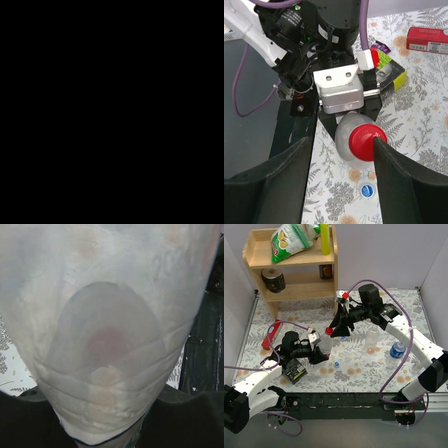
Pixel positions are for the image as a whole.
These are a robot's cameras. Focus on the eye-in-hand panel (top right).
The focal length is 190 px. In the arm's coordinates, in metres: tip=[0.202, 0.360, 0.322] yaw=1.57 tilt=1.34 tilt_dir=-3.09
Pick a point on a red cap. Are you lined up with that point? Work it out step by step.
Red cap: at (362, 142)
Going straight down, the gripper lands at: (354, 158)
Offset right in the picture ≈ 0.015 m
Offset up in the picture ≈ 0.000 m
Picture right, in the arm's axes = (cos(yaw), sin(yaw)) = (cos(1.57), sin(1.57)) = (0.001, 1.000)
Picture up, in the arm's axes = (-sin(yaw), cos(yaw)) = (-1.000, 0.001)
Move = offset right × picture right + offset up × picture up = 0.015 × (0.001, 1.000) + 0.000 × (-1.000, 0.001) = (0.000, 0.015) m
Target = tip + move = (0.202, 0.360) + (0.000, 0.015) = (0.202, 0.375) m
Length of the move = √(0.000² + 0.015²) = 0.015 m
Lined up (within 0.02 m)? 0.015 < 0.02, so yes
